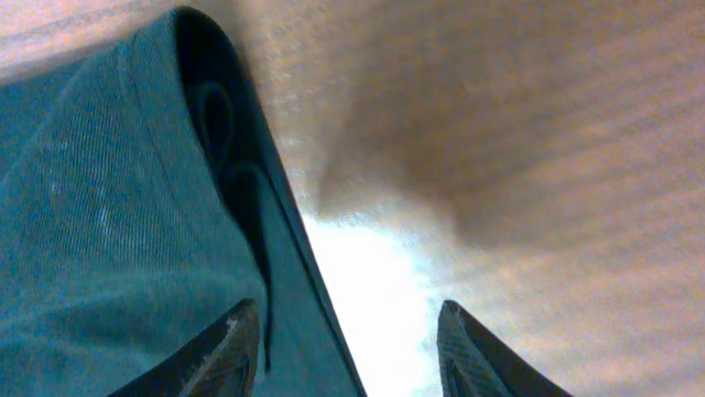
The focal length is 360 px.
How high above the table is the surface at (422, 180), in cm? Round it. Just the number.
0
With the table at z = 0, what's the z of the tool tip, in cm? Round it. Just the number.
4
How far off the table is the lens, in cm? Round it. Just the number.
12
